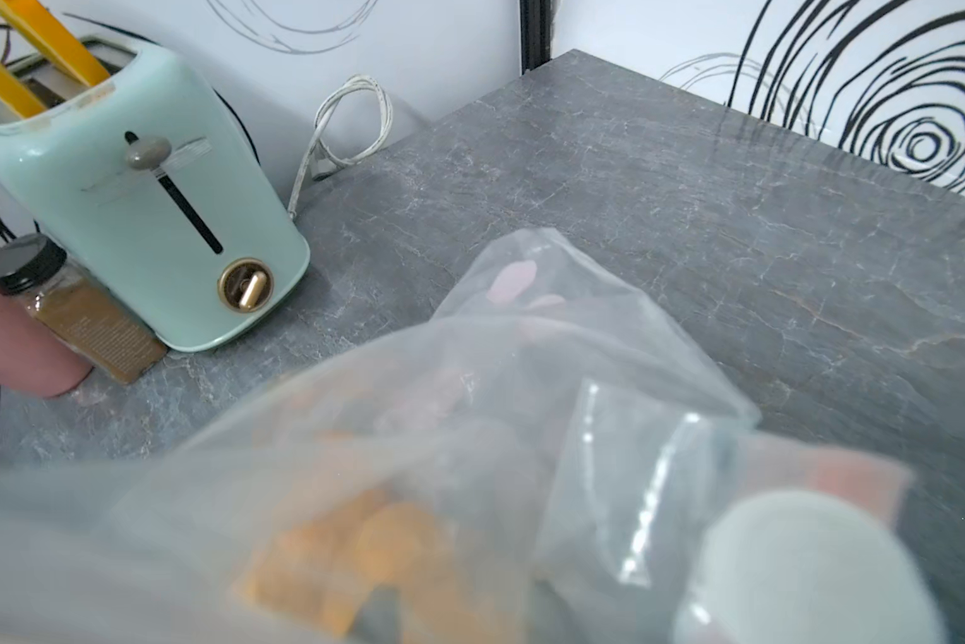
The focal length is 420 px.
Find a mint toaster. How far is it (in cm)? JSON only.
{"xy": [131, 169], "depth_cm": 23.7}
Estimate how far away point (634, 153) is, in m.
0.409
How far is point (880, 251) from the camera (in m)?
0.303
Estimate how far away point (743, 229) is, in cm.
33.4
